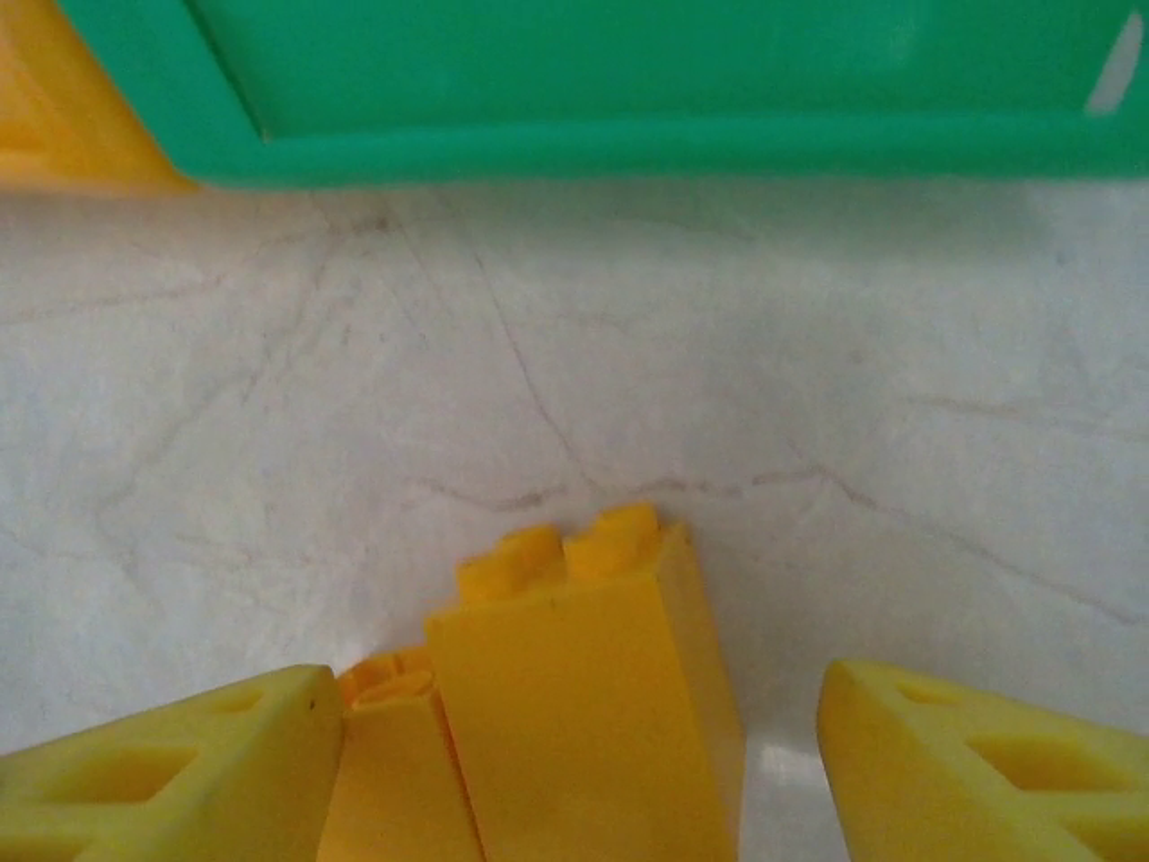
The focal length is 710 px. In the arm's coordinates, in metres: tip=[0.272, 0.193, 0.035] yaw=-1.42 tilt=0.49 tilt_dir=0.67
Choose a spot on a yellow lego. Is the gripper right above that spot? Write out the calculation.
Yellow lego: at (584, 703)
Going straight down, the gripper lands at: (577, 699)
Error right in the image ≈ 0.003 m
Error up in the image ≈ 0.003 m
Image right, in the arm's axes = (cos(yaw), sin(yaw)) = (cos(-1.42), sin(-1.42)) = (0.150, -0.989)
Image up, in the arm's axes = (-sin(yaw), cos(yaw)) = (0.989, 0.150)
Move = error right · image right + error up · image up = 0.003 · (0.150, -0.989) + 0.003 · (0.989, 0.150) = (0.003, -0.003) m
Target = tip + move = (0.272, 0.193) + (0.003, -0.003) = (0.275, 0.190) m
Length of the move = √(0.003² + (-0.003)²) = 0.004 m
Lined up (within 0.02 m)? 0.004 < 0.02, so yes
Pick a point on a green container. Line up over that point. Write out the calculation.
Green container: at (629, 146)
Going straight down, the gripper lands at: (577, 699)
Error right in the image ≈ 0.010 m
Error up in the image ≈ 0.066 m
Image right, in the arm's axes = (cos(yaw), sin(yaw)) = (cos(-1.42), sin(-1.42)) = (0.150, -0.989)
Image up, in the arm's axes = (-sin(yaw), cos(yaw)) = (0.989, 0.150)
Move = error right · image right + error up · image up = 0.010 · (0.150, -0.989) + 0.066 · (0.989, 0.150) = (0.067, 0.000) m
Target = tip + move = (0.272, 0.193) + (0.067, 0.000) = (0.339, 0.193) m
Length of the move = √(0.067² + 0.000²) = 0.067 m
Lined up before moving (within 0.02 m)? 0.067 ≥ 0.02, so no
